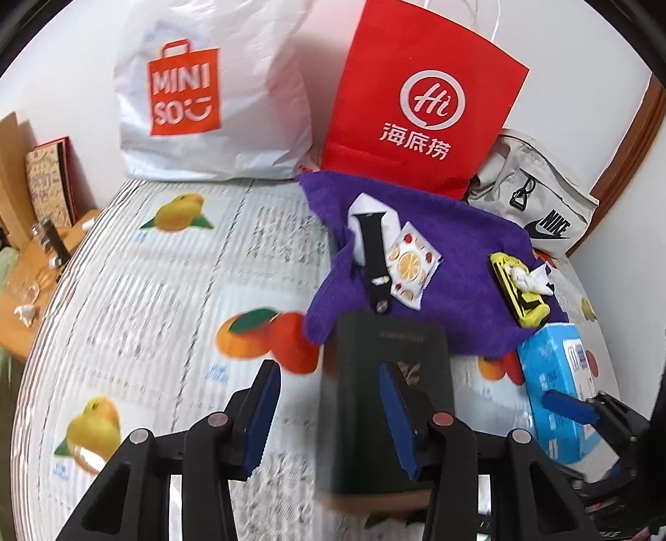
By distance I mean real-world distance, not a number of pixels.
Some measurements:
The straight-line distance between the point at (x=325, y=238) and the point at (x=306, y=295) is 0.079 m.
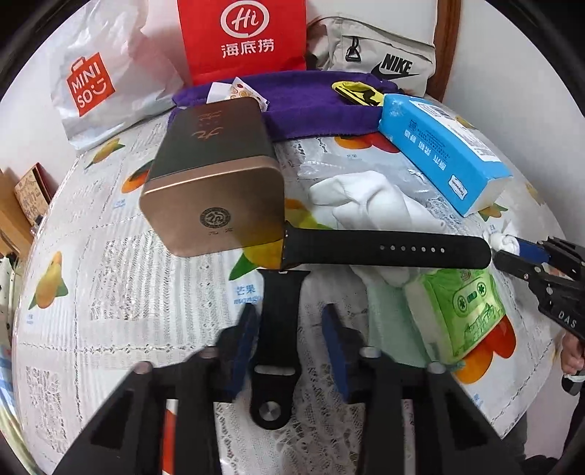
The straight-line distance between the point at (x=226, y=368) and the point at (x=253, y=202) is 0.084 m.
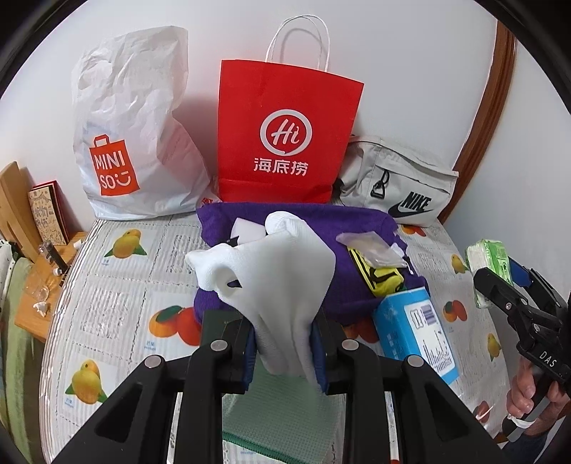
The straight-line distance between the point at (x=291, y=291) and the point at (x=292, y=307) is 0.008 m.
